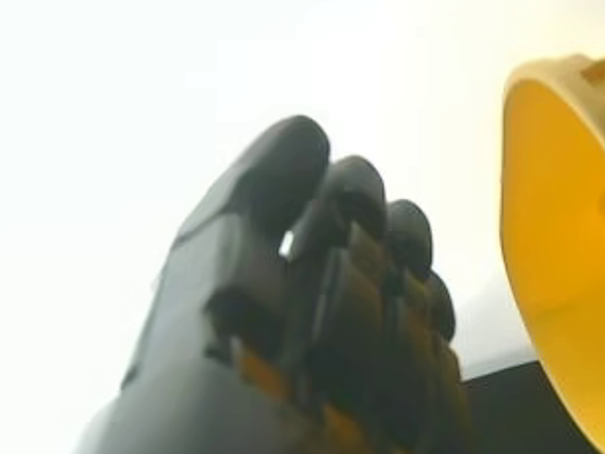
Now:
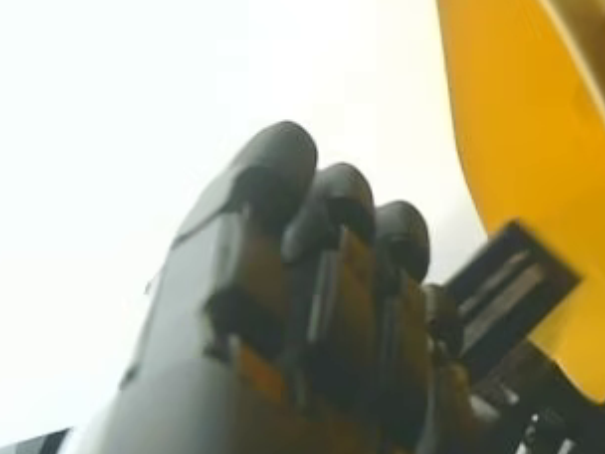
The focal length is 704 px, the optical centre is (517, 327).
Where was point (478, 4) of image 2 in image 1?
[532, 134]
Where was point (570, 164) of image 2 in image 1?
[594, 264]
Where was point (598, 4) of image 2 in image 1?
out of view
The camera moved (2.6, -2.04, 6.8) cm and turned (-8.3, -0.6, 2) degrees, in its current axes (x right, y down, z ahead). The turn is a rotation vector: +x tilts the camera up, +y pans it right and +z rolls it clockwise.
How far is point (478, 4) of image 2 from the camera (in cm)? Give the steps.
Match in image 1: (532, 134)
Lens distortion: too large to triangulate
Estimated depth ≈ 32.3 cm
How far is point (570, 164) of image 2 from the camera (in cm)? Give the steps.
Match in image 1: (594, 264)
Lens distortion: small
Without the rotation = (594, 264) rotated by (8.3, 0.6, -2) degrees = (599, 156)
Disparity in x = 599 - 570 = 29 px
Pixels from centre = 599 - 517 = 82 px
Depth = (focal length * move right - pixels from centre * move ahead) / disparity = (704 * 2.6 - 82 * 6.8) / 29 = (1830.4 - 557.6) / 29 = 1272.8 / 29 = 43.9 cm
